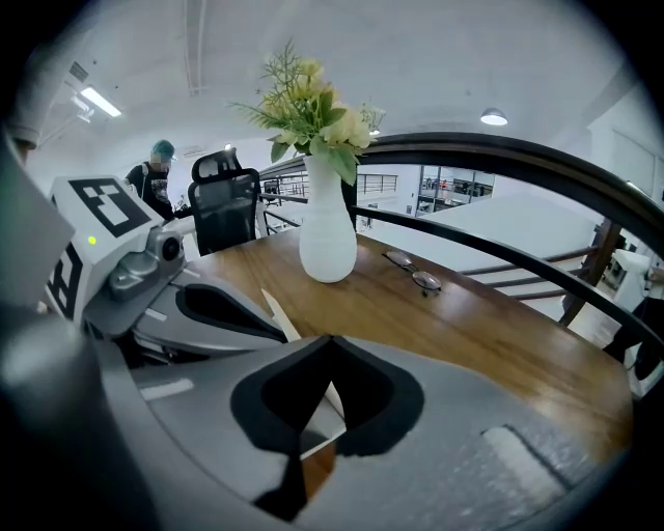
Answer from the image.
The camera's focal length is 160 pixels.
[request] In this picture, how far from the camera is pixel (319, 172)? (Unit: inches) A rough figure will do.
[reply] 8 in.
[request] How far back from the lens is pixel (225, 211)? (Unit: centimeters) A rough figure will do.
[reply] 80 cm.
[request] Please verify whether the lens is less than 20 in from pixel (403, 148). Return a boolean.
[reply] True
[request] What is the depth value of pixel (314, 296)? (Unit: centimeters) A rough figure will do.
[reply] 24 cm.
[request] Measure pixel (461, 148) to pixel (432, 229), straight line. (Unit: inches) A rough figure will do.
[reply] 8 in.
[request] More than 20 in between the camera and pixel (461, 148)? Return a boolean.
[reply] False
